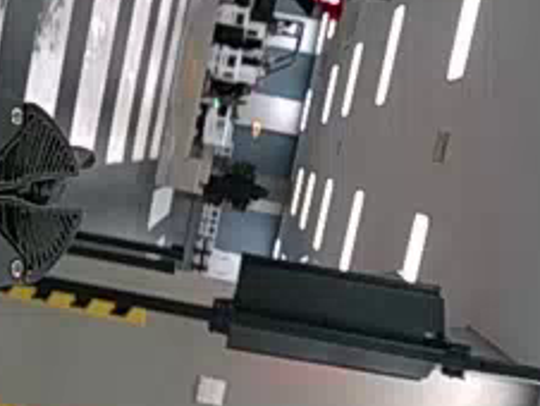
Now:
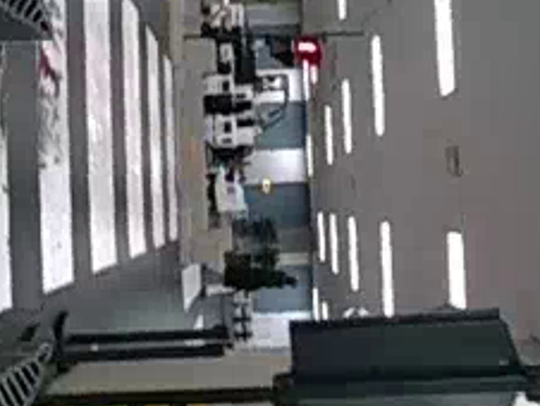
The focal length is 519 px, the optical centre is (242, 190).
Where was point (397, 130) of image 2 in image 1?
[396, 105]
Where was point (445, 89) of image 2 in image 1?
[453, 74]
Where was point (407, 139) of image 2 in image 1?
[403, 116]
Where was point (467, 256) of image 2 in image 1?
[428, 239]
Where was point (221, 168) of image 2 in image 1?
[215, 100]
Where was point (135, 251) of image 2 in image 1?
[111, 159]
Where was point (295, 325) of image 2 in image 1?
[247, 257]
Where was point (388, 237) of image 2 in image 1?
[359, 207]
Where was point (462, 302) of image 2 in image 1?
[411, 280]
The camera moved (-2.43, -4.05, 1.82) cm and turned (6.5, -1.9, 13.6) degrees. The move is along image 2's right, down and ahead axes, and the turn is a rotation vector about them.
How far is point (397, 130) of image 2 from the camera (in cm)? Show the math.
In image 1: (396, 105)
Lens distortion: small
Without the rotation = (396, 105) rotated by (-6.5, 1.9, -13.6) degrees = (395, 128)
Parallax in x = 395 − 397 = -2 px, too small to triangulate
Depth ≈ 562.1 cm
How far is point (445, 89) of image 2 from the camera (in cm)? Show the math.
In image 1: (453, 74)
Lens distortion: small
Without the rotation = (453, 74) rotated by (-6.5, 1.9, -13.6) degrees = (442, 85)
Parallax in y = 85 − 89 = -4 px, too small to triangulate
Depth ≈ 423.0 cm
